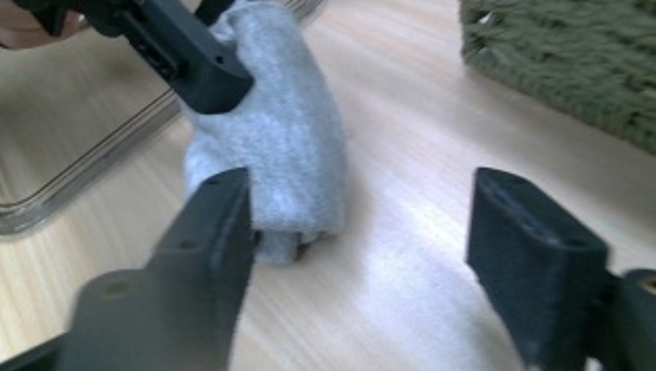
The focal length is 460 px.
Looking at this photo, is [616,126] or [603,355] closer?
[603,355]

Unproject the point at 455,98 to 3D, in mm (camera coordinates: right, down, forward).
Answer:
(47, -32, 168)

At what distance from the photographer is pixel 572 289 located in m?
0.07

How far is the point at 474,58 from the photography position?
0.549ft

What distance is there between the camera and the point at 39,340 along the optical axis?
0.16 m

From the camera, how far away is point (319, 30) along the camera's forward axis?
216mm

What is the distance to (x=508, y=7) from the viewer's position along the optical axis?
14.0 centimetres

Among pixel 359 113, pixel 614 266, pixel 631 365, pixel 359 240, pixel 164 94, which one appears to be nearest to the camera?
pixel 631 365

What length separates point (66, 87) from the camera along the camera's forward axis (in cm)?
25.0

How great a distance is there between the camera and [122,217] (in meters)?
0.18

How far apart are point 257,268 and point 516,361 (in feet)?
0.26

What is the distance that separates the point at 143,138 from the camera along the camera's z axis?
0.668 feet

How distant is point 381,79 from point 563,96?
0.07 meters

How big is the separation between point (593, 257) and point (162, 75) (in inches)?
4.94

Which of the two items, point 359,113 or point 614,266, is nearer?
point 614,266

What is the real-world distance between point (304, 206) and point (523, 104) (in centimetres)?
8.5

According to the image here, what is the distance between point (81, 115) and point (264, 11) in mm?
140

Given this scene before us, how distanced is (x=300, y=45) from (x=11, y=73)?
0.759 feet

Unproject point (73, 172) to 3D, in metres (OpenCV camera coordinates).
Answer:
(-0.111, -0.006, 0.199)

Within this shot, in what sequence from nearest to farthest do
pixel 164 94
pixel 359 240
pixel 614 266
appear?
pixel 614 266 → pixel 359 240 → pixel 164 94

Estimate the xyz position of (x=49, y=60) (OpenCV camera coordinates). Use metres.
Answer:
(-0.169, -0.076, 0.274)

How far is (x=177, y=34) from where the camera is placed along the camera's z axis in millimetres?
131

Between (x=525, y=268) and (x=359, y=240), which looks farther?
(x=359, y=240)
